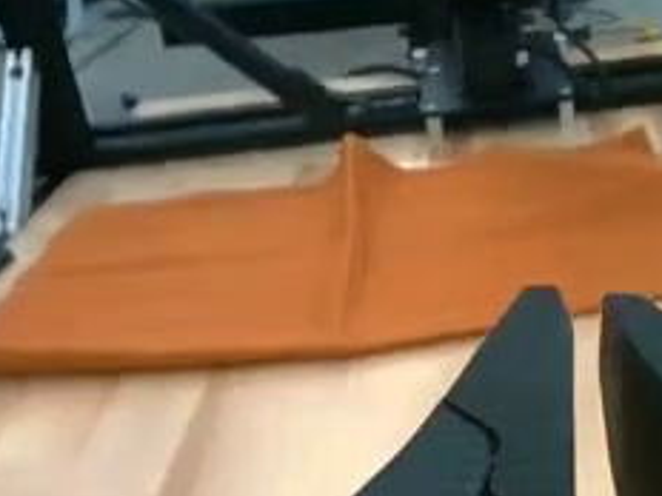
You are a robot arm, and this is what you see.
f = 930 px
From the camera, how far is the spot at 35,155? Reply in plain English.
801 millimeters.
Where along the depth axis is the spot at 537,92, counting from the camera? Reply in plain English.
Estimated at 727 millimeters.
What's the depth to the spot at 649,64? Reply in plain English.
The depth is 762 millimeters.
Can you tell how far the spot at 24,166 is from the camera? Reply in plain English.
It's about 748 millimeters away.
Depth-wise, the spot at 266,21 or the spot at 124,277: which comes first? Reply in plain English.
Pretty sure it's the spot at 124,277.
